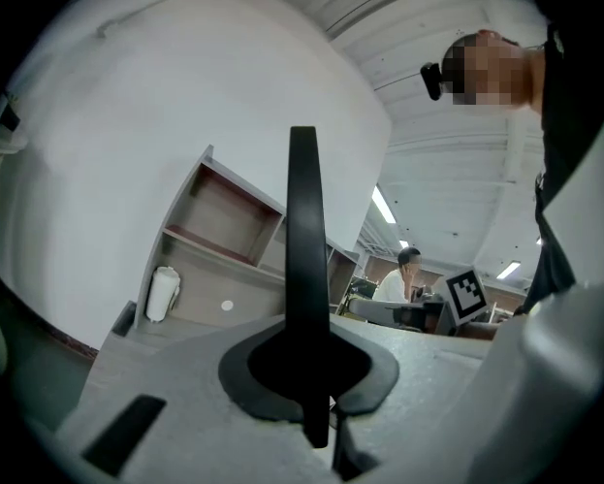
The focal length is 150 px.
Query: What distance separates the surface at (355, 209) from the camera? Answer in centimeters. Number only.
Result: 95.8
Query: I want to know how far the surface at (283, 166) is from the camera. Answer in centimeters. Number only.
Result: 61.1
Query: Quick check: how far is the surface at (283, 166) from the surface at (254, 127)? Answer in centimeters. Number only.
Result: 20.9
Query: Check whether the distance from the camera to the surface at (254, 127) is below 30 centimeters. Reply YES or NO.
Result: NO
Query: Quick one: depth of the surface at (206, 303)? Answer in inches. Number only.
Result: 19.8
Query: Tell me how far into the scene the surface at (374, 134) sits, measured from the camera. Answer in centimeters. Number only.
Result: 99.9
